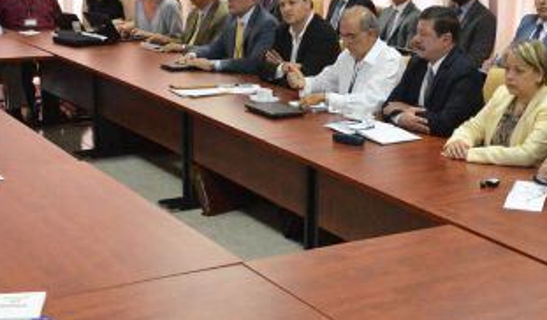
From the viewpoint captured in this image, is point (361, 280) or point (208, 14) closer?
point (361, 280)

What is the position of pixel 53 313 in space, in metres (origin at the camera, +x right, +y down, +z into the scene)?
(-0.55, 0.39, 2.50)

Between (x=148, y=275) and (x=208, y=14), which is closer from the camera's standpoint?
(x=148, y=275)

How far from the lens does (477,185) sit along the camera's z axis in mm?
3666

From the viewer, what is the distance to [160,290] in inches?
104

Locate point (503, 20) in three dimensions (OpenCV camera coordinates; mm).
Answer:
(1696, -1032, 6851)

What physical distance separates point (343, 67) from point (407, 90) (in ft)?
1.50

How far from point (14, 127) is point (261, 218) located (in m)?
1.56

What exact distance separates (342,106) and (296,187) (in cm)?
60

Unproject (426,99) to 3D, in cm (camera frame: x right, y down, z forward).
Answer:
(78, -31, 476)

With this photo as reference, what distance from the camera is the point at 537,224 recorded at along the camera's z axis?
320cm

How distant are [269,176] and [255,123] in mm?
323

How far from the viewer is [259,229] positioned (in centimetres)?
540

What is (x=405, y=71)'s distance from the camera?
5011 mm

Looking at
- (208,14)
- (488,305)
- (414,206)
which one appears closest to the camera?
(488,305)

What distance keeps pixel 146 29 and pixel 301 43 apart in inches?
84.1

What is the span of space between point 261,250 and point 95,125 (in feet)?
7.89

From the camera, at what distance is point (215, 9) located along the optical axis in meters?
7.16

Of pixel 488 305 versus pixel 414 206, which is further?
pixel 414 206

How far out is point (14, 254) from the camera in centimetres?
296

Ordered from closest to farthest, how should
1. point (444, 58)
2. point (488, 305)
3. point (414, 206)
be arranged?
point (488, 305) → point (414, 206) → point (444, 58)

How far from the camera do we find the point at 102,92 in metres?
6.94

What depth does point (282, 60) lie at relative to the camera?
610cm
